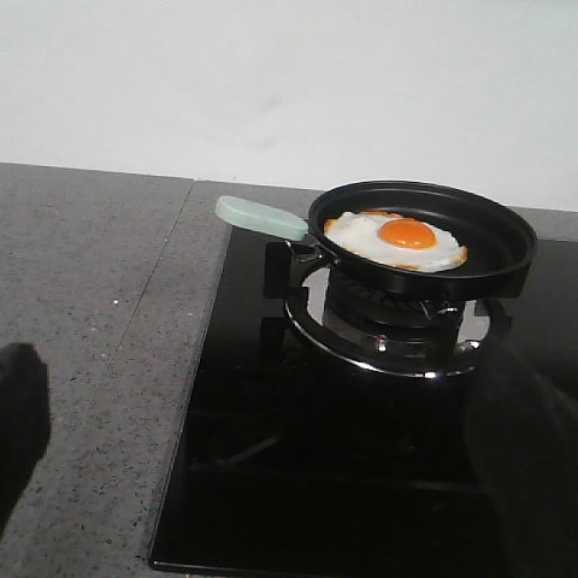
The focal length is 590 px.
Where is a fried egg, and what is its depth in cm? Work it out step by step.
Location: (396, 239)
Edges: (326, 222), (466, 257)
Span in pixels = √((466 - 326)² + (257 - 222)²) = 144 px
True span ≈ 10.8 cm
Depth = focal length × true span / span in pixels = 590 × 10.8 / 144 = 44.2 cm
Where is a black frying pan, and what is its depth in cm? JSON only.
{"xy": [495, 246], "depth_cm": 46.4}
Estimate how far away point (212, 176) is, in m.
0.729
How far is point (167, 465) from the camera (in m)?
0.337
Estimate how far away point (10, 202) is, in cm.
62.8
